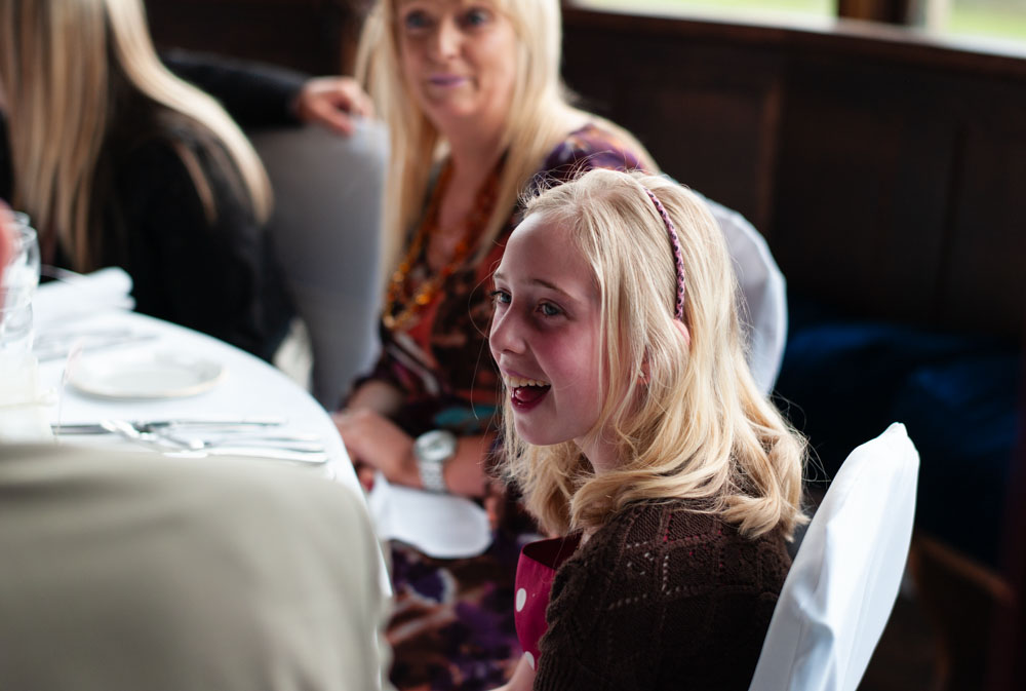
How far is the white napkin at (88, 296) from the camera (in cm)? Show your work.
Edge pixels: (32, 309), (132, 283)
Physical size parallel to the image plane ≈ 11.6 cm
Apparent size = √((132 - 32)² + (309 - 283)²) = 103 px
Focal length ≈ 2570 px
Depth = focal length × physical size / apparent size = 2570 × 11.6 / 103 = 289.4 cm
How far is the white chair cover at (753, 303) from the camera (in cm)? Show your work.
Edge pixels: (717, 203), (767, 395)
Physical size parallel to the image plane ≈ 20.9 cm
Apparent size = √((767 - 717)² + (395 - 203)²) = 198 px
Depth = focal length × physical size / apparent size = 2570 × 20.9 / 198 = 271.3 cm
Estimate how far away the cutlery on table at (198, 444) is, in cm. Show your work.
Edge pixels: (100, 427), (319, 441)
Physical size parallel to the image plane ≈ 21.5 cm
Apparent size = √((319 - 100)² + (441 - 427)²) = 219 px
Depth = focal length × physical size / apparent size = 2570 × 21.5 / 219 = 252.3 cm
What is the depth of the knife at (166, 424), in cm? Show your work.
Edge pixels: (52, 430), (277, 423)
Physical size parallel to the image plane ≈ 22.4 cm
Apparent size = √((277 - 52)² + (430 - 423)²) = 225 px
Depth = focal length × physical size / apparent size = 2570 × 22.4 / 225 = 255.9 cm
